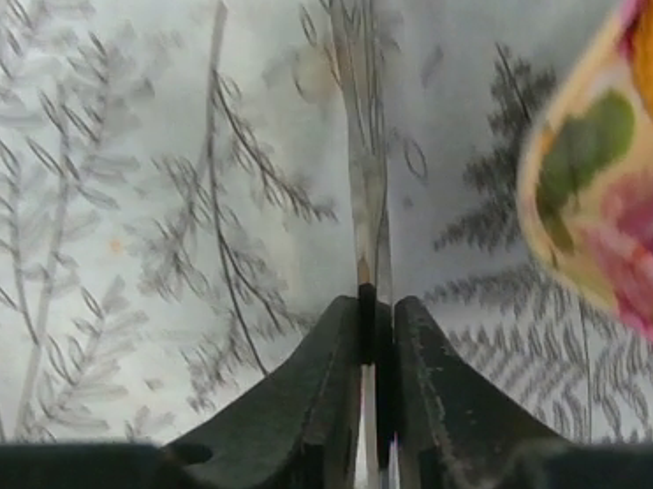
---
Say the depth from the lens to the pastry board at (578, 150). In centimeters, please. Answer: About 14.7 cm
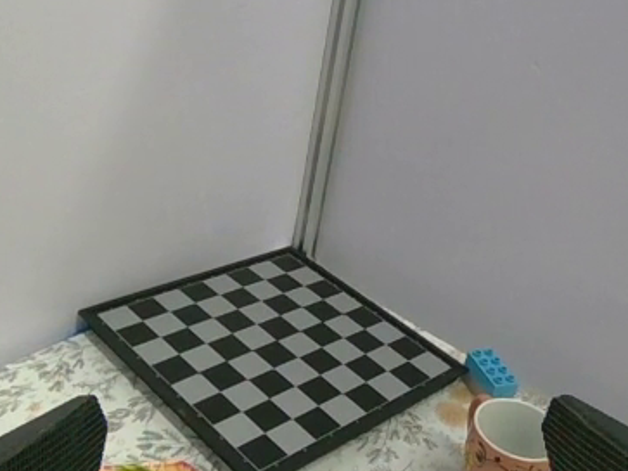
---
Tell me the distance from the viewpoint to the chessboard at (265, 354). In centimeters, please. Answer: About 81.4 cm
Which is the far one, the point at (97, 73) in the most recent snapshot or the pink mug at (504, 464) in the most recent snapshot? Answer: The point at (97, 73) in the most recent snapshot
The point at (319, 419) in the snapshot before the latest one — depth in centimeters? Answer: About 9.8 cm
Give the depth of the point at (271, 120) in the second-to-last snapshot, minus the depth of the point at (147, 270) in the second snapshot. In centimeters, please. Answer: -74.7 cm
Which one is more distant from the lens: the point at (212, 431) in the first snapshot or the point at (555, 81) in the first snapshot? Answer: The point at (555, 81) in the first snapshot
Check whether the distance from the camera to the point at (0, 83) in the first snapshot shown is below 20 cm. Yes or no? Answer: Yes
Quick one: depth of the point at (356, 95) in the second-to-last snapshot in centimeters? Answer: About 13.6 cm
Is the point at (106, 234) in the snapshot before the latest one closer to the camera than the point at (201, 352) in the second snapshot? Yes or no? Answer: Yes
